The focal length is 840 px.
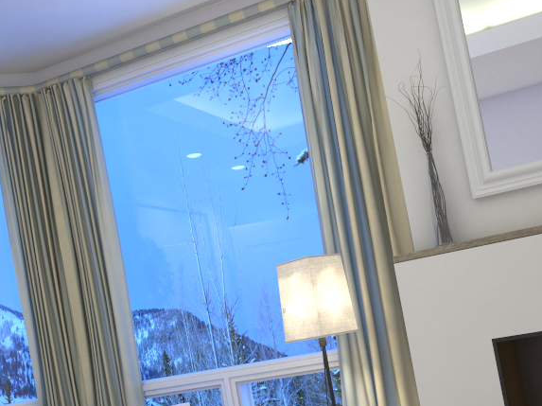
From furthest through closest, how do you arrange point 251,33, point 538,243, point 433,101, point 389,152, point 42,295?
1. point 42,295
2. point 251,33
3. point 389,152
4. point 433,101
5. point 538,243

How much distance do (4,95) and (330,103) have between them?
1.71 m

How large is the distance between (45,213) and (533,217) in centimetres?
241

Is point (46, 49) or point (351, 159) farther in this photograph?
point (46, 49)

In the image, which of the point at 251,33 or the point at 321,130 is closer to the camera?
the point at 321,130

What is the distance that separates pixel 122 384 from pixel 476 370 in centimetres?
184

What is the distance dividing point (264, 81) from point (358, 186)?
2.39ft

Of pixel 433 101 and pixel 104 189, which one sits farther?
pixel 104 189

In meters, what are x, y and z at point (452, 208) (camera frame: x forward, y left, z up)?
(3.10, -0.66, -0.02)

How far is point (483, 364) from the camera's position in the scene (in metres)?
2.91

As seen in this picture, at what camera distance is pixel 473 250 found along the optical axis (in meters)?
2.96

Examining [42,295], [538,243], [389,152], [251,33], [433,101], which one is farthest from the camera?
[42,295]

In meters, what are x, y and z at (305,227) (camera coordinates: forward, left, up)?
(3.83, -0.15, -0.11)

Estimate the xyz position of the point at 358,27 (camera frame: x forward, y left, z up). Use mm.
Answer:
(3630, -365, 732)

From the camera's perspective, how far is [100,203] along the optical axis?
4.14 metres

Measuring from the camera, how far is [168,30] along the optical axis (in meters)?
4.11

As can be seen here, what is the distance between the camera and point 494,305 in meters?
2.91

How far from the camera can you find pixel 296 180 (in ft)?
12.7

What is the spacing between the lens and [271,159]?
3923 millimetres

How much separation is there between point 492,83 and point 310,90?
886 mm

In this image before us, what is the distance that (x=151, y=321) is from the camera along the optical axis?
13.5 feet

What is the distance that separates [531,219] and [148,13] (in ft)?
6.61

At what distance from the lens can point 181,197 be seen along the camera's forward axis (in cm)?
410
